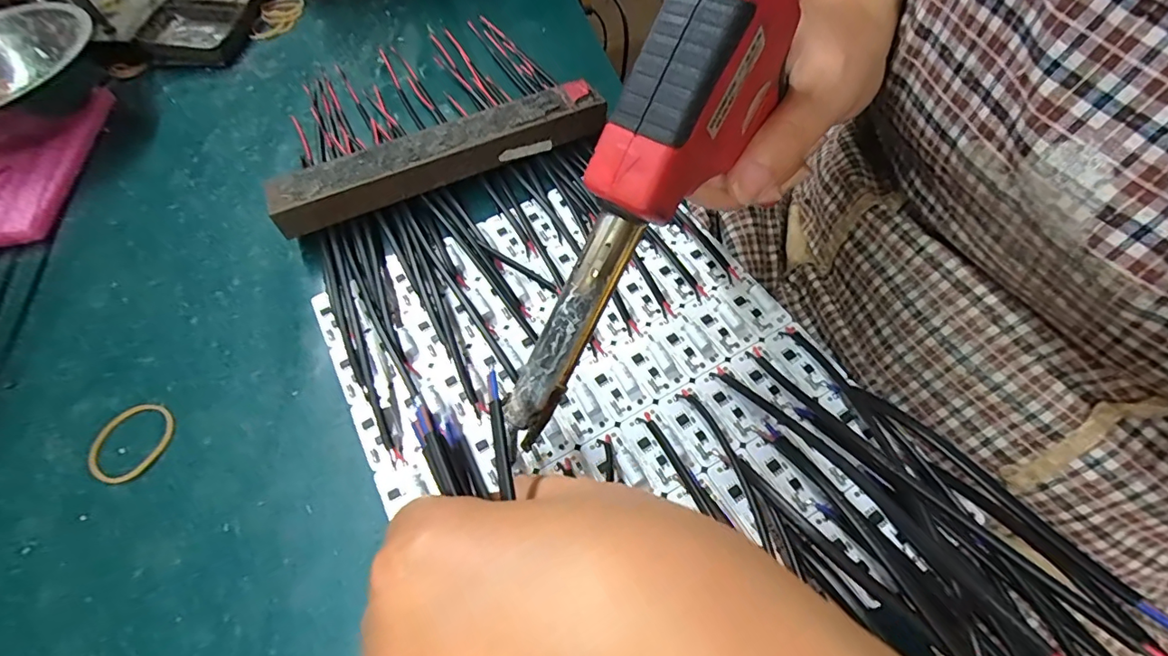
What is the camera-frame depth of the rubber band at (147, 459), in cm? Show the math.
Opposite edges: (167, 407), (95, 479)
Actual size across the view ≈ 4.5 cm
Size in pixels = √((167 − 95)² + (479 − 407)²) = 102 px
Focal length ≈ 500 px
Depth = focal length × actual size / size in pixels = 500 × 4.5 / 102 = 22.1 cm
